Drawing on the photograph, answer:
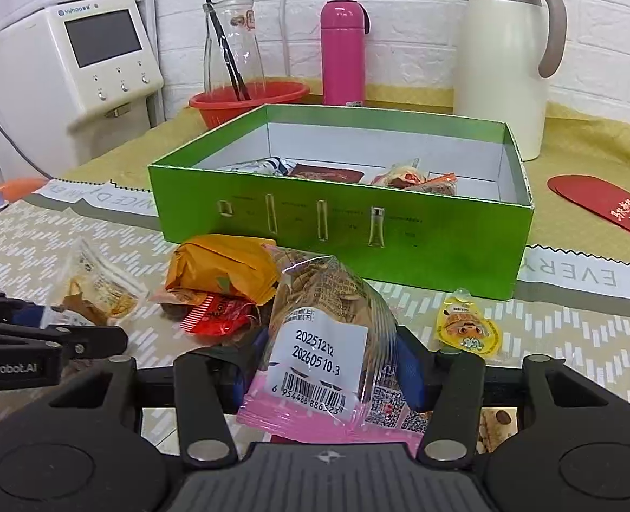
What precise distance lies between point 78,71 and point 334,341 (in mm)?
686

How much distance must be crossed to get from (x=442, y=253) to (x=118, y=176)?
1.391 ft

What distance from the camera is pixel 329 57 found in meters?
0.53

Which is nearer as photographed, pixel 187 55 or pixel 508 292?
pixel 508 292

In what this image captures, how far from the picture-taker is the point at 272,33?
2.050 ft

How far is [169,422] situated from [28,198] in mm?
441

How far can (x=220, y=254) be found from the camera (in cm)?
25.5

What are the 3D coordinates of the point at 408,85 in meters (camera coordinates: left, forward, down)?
(-0.148, 0.590, -0.270)

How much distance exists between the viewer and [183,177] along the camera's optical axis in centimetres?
28.8

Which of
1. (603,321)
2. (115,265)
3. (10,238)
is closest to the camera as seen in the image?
(603,321)

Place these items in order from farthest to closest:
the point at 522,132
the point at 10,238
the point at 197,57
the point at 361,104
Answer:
the point at 197,57
the point at 361,104
the point at 522,132
the point at 10,238

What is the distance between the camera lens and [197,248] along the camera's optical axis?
257mm

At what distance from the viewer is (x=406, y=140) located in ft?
1.38

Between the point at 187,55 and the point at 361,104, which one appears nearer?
the point at 361,104

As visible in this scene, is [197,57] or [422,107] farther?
[197,57]

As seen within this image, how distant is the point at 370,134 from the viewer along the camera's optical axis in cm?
43.0

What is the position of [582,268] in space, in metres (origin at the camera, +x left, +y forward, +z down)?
(-0.209, 0.268, 0.012)

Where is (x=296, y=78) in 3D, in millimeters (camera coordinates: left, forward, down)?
(35, 654, -307)

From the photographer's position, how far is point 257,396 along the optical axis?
0.11m

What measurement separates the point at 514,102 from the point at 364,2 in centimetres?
29.0

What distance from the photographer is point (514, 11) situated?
37.8 centimetres

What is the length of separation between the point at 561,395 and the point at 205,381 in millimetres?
79

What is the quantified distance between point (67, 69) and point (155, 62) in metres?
0.21
